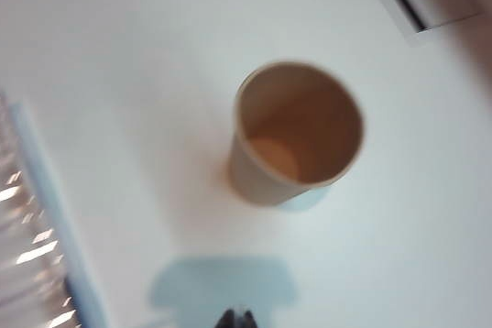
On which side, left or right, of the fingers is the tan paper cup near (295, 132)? right
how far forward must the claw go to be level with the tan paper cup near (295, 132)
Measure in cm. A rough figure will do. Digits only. 20
